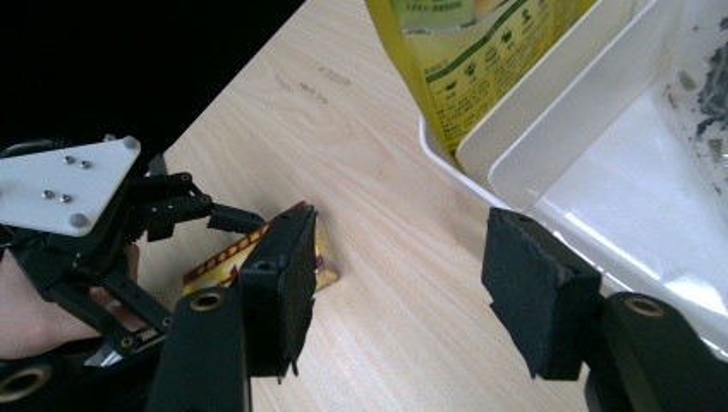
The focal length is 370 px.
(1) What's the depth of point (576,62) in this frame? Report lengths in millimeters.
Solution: 189
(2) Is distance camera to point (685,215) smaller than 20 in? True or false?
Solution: True
